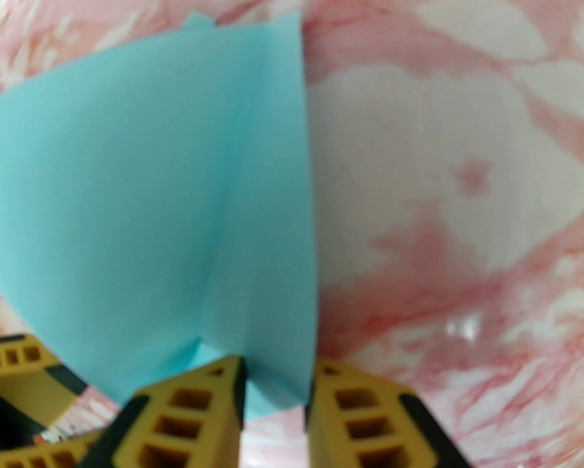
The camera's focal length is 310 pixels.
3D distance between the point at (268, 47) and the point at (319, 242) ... 2in
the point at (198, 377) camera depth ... 3in
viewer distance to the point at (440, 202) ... 3in
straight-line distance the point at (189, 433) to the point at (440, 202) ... 3in
